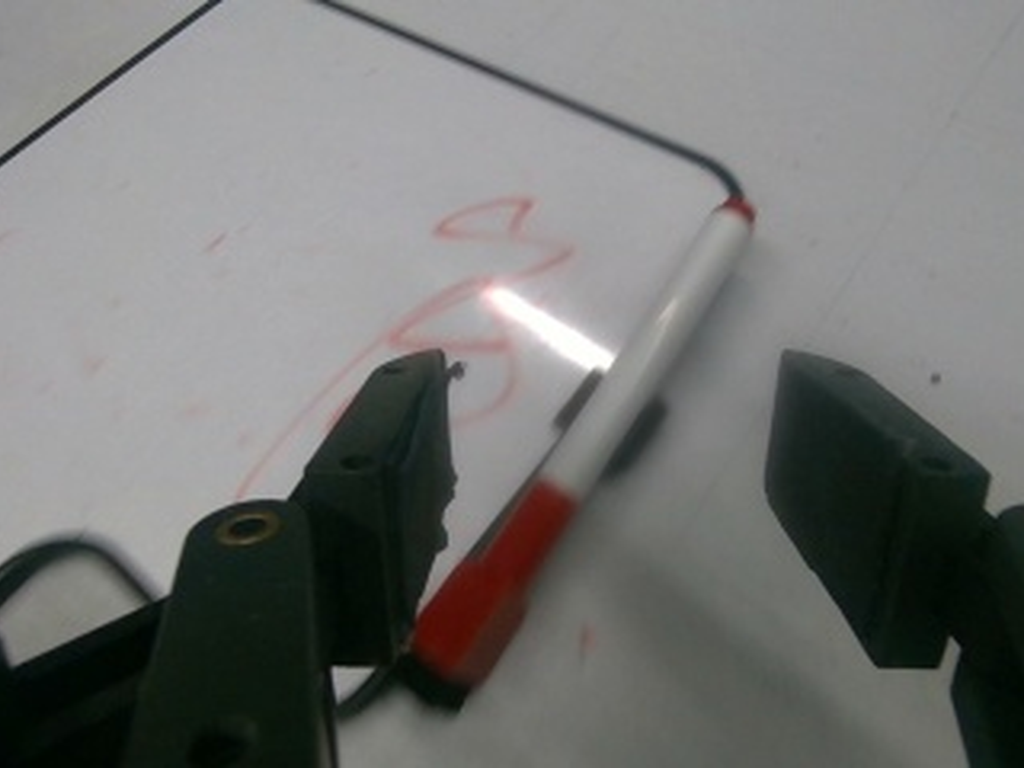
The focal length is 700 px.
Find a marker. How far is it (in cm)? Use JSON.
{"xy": [475, 612], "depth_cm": 12.5}
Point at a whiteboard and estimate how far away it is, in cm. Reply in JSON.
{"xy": [267, 225], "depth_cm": 18.8}
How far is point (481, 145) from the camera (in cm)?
19.2
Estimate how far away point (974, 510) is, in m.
0.071
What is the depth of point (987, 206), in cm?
16.6
